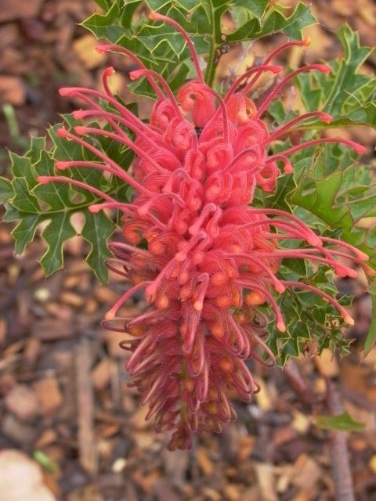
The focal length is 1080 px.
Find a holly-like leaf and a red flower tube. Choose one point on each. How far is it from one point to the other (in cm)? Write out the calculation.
Holly-like leaf: at (343, 86), depth: about 33.1 cm
Red flower tube: at (201, 238), depth: about 26.6 cm
Offset across the image: about 6.5 cm
Depth offset = 33.1 - 26.6 = 6.5 cm
Straight-line distance = sqrt(offset across the image^2 + depth offset^2) = sqrt(6.5^2 + 6.5^2) = 9.2 cm
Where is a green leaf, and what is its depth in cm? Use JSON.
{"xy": [338, 423], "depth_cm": 35.3}
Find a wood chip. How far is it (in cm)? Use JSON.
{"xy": [84, 406], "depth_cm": 47.5}
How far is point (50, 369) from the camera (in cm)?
48.5
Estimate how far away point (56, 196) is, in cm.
29.3
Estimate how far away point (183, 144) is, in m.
0.27
